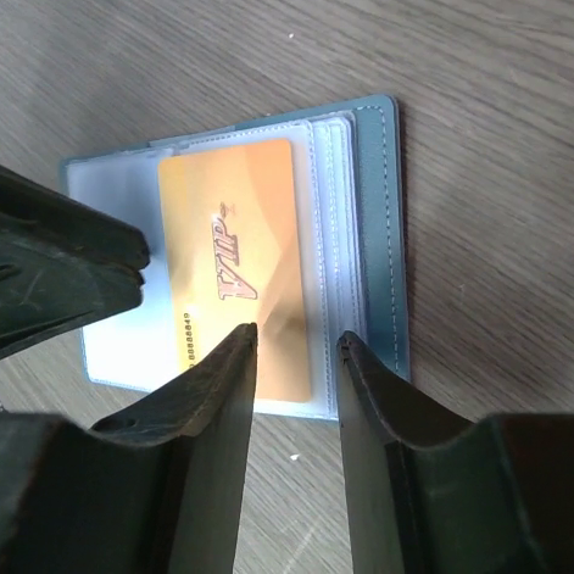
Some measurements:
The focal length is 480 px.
### If a line-scan sensor read this frame column by column starting from the left edge, which would it capture first, the blue wallet or the orange-tan credit card near (226, 199)?
[a] the orange-tan credit card
[b] the blue wallet
a

### Reading the objects left to right like words in a sentence, does the orange-tan credit card near (226, 199) come after or before the blue wallet?
[a] before
[b] after
a

